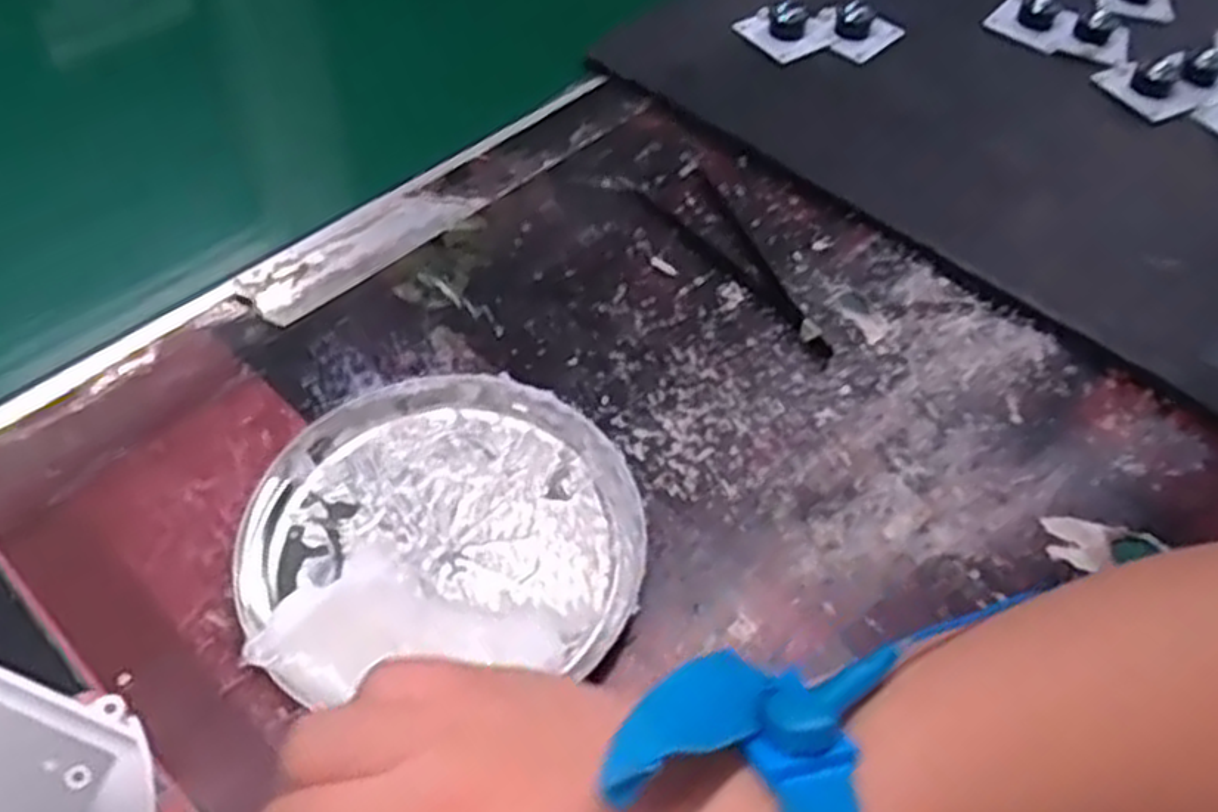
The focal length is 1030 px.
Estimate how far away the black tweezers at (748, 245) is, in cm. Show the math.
Edges: (637, 187), (828, 359)
True size parallel to the image plane ≈ 11.2 cm
Size in the image = sqrt((828 - 637)^2 + (359 - 187)^2) = 257 px
Distance from the camera = focal length * true size / size in the image = 1030 * 11.2 / 257 = 44.9 cm
